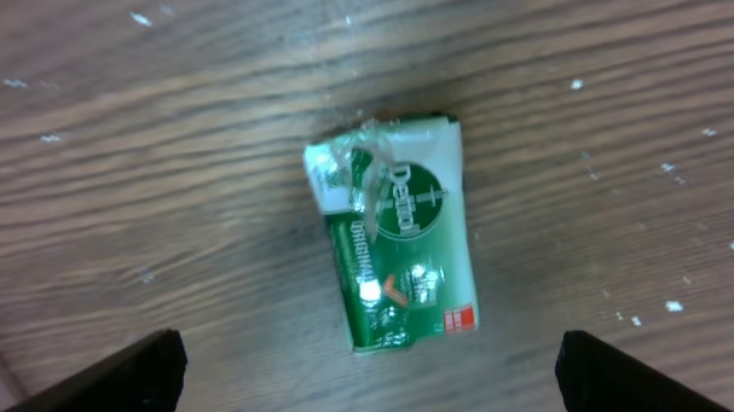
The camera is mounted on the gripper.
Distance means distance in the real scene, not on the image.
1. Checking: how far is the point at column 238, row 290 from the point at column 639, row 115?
~18.7 cm
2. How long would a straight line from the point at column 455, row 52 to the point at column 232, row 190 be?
~10.6 cm
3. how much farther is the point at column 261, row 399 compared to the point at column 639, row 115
~4.5 cm
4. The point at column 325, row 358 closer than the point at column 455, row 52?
no
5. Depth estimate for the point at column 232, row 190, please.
~16.8 cm
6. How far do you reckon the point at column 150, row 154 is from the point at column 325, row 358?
~12.4 cm
